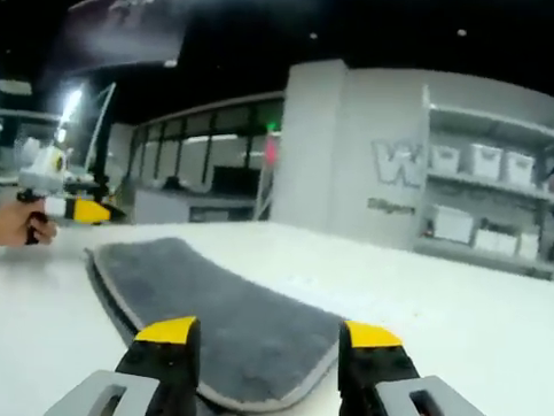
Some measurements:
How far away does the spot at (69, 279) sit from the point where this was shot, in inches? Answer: about 9 inches
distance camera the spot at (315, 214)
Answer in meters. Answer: about 2.63 meters
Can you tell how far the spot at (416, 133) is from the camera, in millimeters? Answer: about 2239 millimeters
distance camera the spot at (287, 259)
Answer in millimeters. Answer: about 561 millimeters
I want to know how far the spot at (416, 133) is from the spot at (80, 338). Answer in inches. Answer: about 112 inches
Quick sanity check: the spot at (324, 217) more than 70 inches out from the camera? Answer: yes
